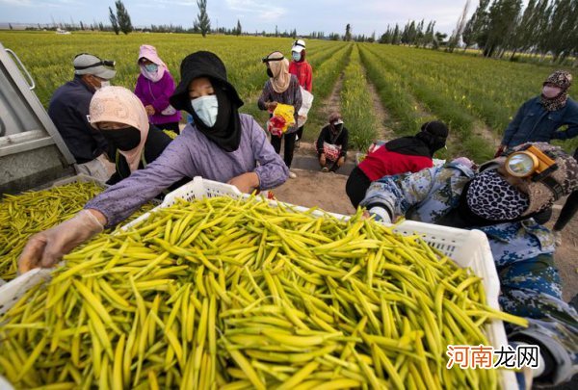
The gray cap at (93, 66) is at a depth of 6.7 ft.
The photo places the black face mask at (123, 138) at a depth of 4.6 ft.
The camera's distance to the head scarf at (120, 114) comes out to 4.4 ft.
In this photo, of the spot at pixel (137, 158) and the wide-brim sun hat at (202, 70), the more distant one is the spot at pixel (137, 158).
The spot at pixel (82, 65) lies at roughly 6.6 ft from the camera.
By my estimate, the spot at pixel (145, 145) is 4.9 ft from the camera.
